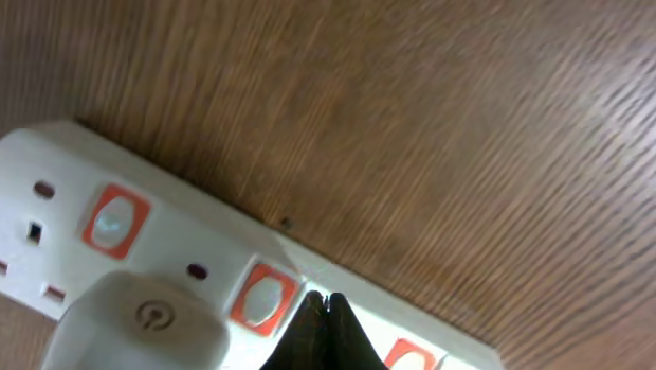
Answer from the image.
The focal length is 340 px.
Prompt: Which object, the red switch located at <260, 298> or the white plug located at <141, 321>, has more distance to the camera? Use a full sentence.
Response: Comparing the red switch located at <260, 298> with the white plug located at <141, 321>, the object at greater depth is the red switch.

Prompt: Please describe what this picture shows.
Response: The picture shows a white power strip with switches framed in red and a white plug in one of its sockets, lying on a brown wood-grain surface, with a dark gripper tip at the bottom edge.

Prompt: Guess how far the surface at <606, 164> is from the lens. A rough figure will do. Use a full sentence.
Response: The camera depth at the surface at <606, 164> is 11 cm.

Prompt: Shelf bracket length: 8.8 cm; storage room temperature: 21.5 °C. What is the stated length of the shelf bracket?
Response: The stated length of the shelf bracket is 8.8 cm.

Prompt: I'd like to know the distance between the red switch located at <260, 298> and the white plug located at <141, 321>. A rough figure will do. Use a full sentence.
Response: The red switch located at <260, 298> and the white plug located at <141, 321> sit about 4 cm from each other.

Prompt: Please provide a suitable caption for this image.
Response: A white power strip rests on a wood-grain surface near a dark gripper tip.

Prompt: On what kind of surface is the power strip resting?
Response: The power strip is resting on a brown wood-grain surface.

